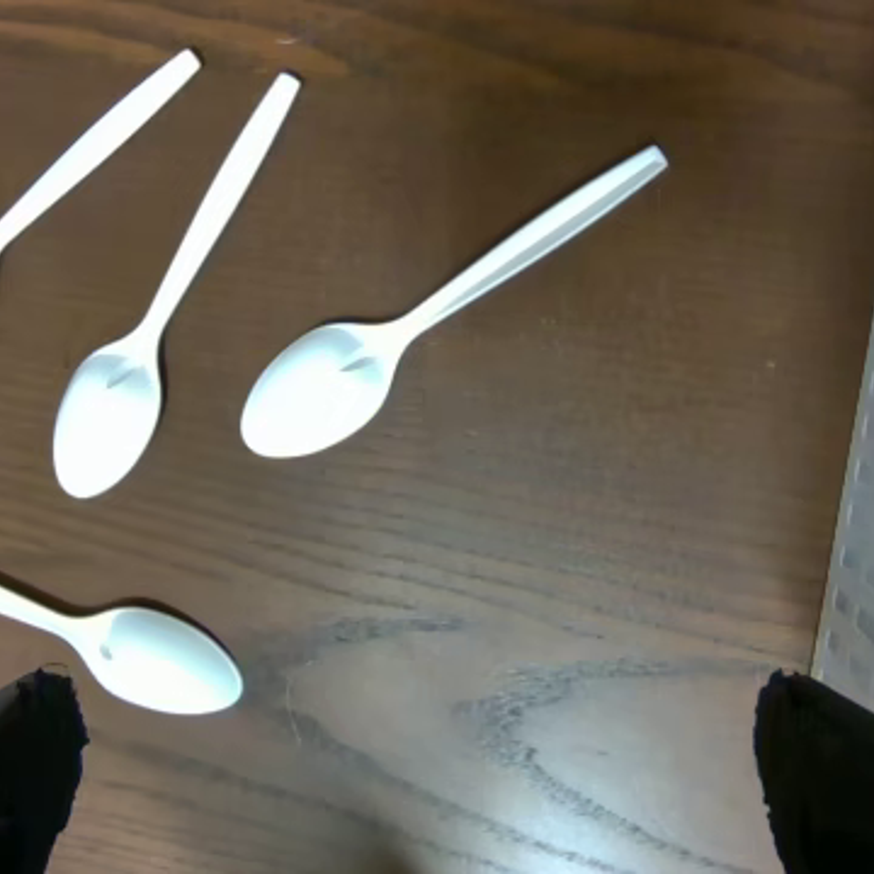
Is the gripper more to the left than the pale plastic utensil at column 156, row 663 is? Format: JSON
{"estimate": false}
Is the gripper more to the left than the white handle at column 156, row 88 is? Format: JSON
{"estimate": false}
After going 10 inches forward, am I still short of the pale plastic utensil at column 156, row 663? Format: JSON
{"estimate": false}
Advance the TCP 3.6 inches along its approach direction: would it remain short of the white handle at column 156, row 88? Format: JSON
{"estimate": true}
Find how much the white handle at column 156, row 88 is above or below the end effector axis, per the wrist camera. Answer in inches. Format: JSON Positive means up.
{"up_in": 2.4}
